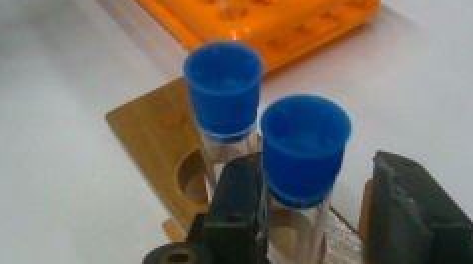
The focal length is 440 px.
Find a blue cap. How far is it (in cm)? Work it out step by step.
Pixel: (303, 123)
Endpoints: (305, 97), (305, 207)
Span in pixels = 207 − 97 = 110 px
Real span ≈ 1.8 cm
Depth = focal length × real span ÷ span in pixels = 440 × 1.8 ÷ 110 = 7.2 cm
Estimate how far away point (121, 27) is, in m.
0.330
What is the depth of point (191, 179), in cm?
12.9
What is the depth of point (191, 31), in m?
0.273
